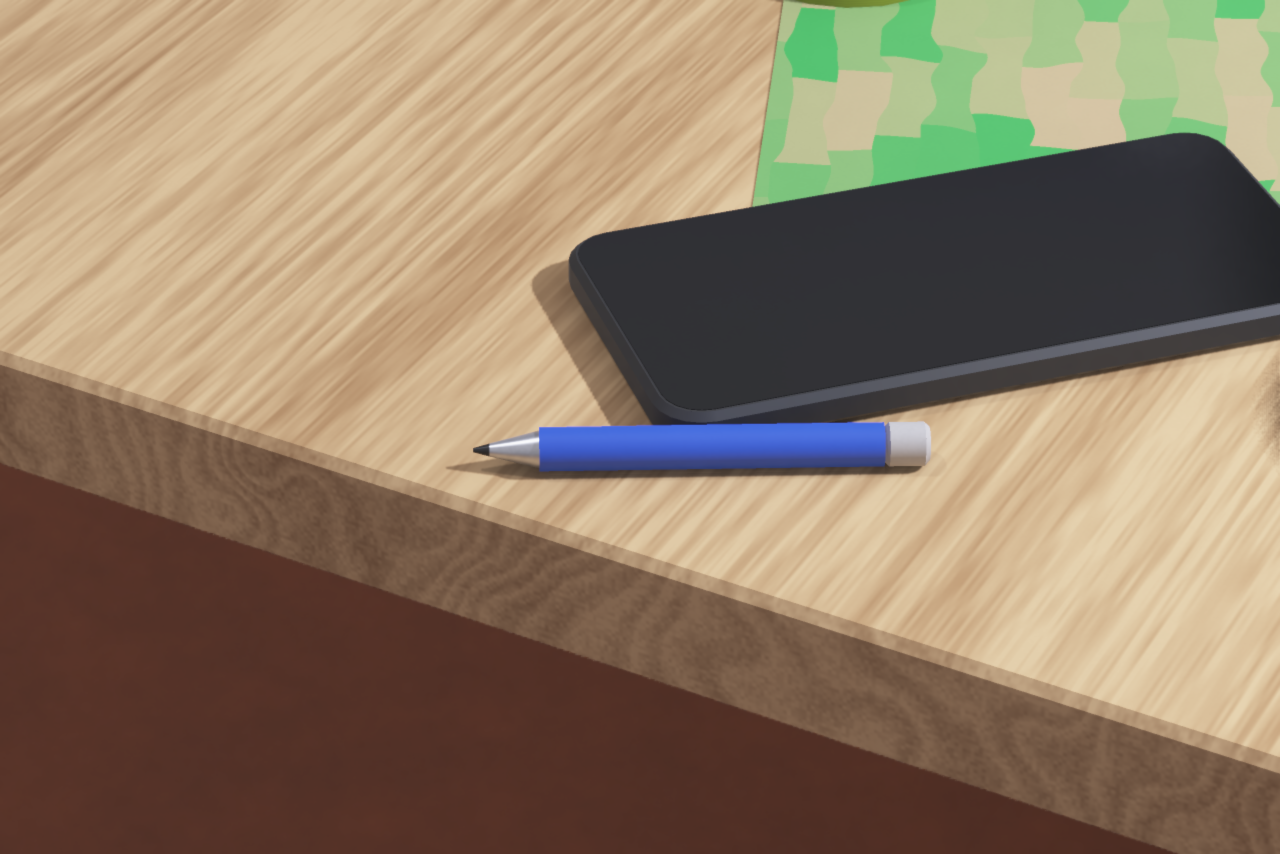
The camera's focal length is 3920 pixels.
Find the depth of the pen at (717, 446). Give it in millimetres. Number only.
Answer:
765
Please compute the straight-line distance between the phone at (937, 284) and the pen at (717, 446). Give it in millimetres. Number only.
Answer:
73
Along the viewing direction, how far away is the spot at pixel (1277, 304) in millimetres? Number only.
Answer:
804
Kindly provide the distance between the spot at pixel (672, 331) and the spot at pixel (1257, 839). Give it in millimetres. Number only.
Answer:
166
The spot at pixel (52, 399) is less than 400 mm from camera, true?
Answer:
No.
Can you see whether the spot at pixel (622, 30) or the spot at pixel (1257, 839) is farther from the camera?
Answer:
spot at pixel (622, 30)
